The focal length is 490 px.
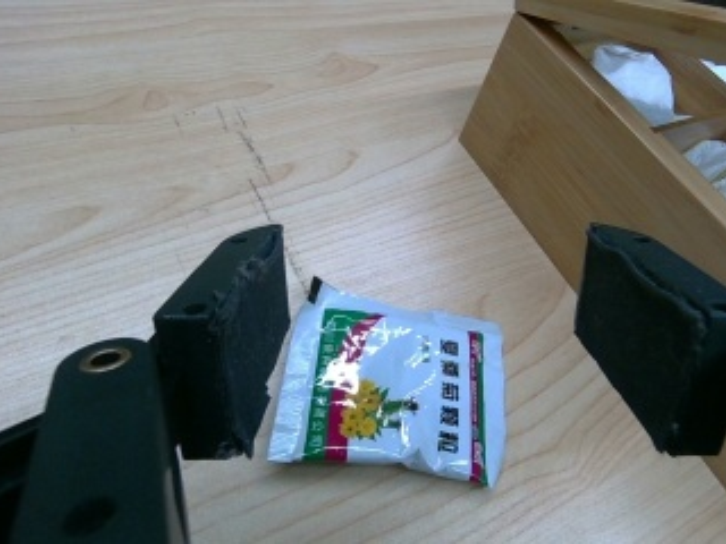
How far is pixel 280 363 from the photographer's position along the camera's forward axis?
178mm

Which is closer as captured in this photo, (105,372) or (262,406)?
(105,372)

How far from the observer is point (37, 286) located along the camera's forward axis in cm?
17.7

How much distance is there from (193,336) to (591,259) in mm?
76

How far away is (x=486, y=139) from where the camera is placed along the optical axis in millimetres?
242

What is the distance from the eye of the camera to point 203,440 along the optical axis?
0.08 metres

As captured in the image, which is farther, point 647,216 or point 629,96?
point 629,96

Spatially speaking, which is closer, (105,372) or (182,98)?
(105,372)

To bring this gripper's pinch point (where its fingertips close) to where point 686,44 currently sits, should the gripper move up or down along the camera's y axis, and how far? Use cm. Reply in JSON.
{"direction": "up", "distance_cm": 8.0}

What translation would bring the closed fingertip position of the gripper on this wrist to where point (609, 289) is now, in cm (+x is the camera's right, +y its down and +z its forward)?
(2.8, -0.3, -2.1)

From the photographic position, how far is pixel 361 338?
180mm

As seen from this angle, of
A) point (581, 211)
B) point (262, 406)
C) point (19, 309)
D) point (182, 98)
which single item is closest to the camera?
point (262, 406)

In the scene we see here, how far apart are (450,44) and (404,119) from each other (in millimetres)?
90

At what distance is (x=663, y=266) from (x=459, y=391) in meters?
0.10

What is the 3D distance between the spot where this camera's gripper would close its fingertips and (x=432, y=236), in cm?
11.4

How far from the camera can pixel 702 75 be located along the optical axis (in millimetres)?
211

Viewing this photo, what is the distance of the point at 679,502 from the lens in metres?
0.17

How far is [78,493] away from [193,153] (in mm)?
192

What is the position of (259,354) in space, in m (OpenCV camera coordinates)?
(-0.019, 0.015, 0.091)

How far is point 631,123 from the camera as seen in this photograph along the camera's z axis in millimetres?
173

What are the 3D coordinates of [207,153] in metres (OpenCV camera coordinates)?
(-0.069, -0.053, 0.225)

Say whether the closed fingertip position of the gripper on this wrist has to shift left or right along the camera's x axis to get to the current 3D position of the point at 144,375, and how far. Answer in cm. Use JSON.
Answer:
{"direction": "left", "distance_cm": 4.9}

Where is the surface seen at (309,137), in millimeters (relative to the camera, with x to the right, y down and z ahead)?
(-26, -66, 242)

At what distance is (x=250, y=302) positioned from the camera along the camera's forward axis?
0.285 feet

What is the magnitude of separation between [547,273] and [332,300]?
0.10m

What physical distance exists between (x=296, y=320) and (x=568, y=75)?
0.14 m

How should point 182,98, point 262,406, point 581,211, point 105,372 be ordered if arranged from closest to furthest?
point 105,372
point 262,406
point 581,211
point 182,98
